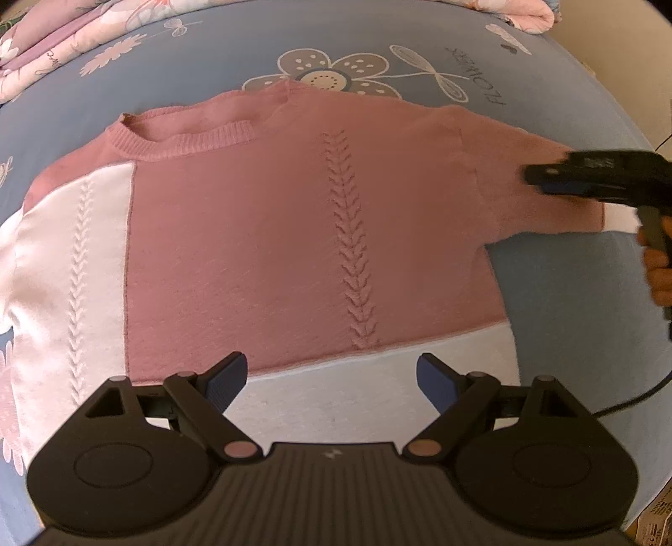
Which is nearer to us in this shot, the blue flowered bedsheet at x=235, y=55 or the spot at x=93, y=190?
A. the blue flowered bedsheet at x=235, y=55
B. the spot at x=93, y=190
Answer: B
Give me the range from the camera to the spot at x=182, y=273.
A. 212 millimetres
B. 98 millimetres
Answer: A
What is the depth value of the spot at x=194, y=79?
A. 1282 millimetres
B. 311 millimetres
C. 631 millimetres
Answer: B
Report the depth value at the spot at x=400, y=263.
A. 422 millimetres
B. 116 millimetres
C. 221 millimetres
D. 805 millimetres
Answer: C
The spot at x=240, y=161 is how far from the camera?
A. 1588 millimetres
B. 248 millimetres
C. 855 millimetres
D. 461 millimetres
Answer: B
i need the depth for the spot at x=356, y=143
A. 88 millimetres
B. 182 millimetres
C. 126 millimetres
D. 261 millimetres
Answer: D
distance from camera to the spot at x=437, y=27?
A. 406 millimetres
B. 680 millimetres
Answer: A
